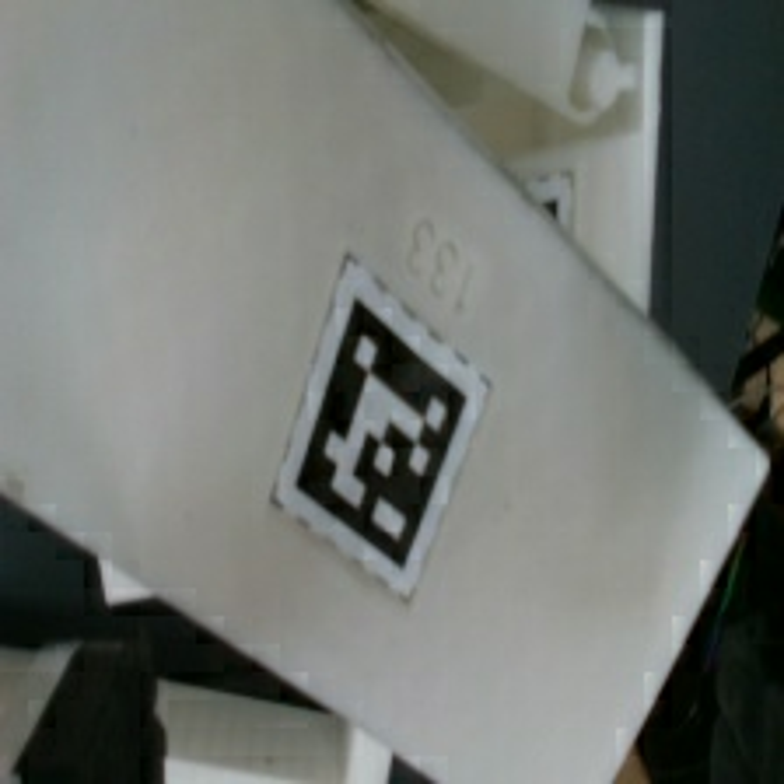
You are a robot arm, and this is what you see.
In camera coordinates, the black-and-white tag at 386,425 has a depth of 9 cm.
